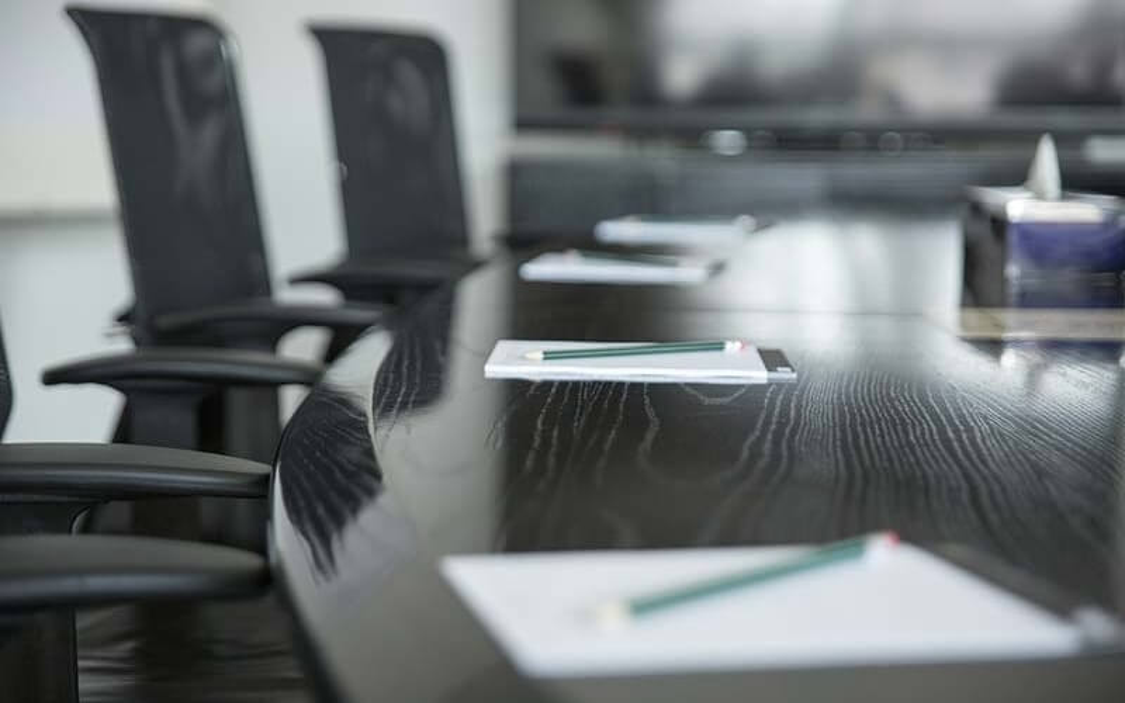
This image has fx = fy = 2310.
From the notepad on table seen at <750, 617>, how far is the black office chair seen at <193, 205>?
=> 4.8 feet
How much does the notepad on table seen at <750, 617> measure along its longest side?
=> 1.1 feet
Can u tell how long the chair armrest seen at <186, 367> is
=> 0.8 feet
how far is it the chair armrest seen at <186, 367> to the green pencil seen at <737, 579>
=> 3.1 feet
